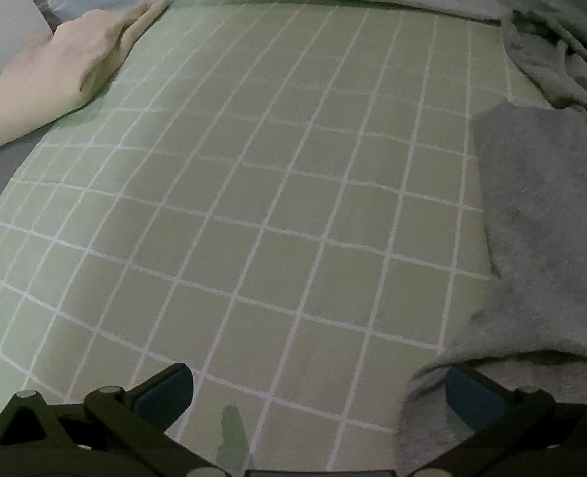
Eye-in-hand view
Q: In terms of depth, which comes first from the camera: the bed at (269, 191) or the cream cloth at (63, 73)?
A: Of the bed at (269, 191) and the cream cloth at (63, 73), the shallower in depth is the bed.
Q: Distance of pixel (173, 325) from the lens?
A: Looking through the camera, pixel (173, 325) is about 20.3 centimeters away.
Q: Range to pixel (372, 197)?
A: Pixel (372, 197) sits 23.1 centimeters from the camera.
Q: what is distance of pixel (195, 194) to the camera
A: Looking through the camera, pixel (195, 194) is about 25.1 centimeters away.
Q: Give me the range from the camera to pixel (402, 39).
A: In this image, the depth of pixel (402, 39) is roughly 32.7 centimeters.
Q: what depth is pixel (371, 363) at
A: Pixel (371, 363) lies at roughly 17.8 centimeters from the camera.
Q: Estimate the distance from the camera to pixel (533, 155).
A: The depth of pixel (533, 155) is 21.5 centimeters.
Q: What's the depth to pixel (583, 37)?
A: The photo places pixel (583, 37) at a depth of 28.7 centimeters.
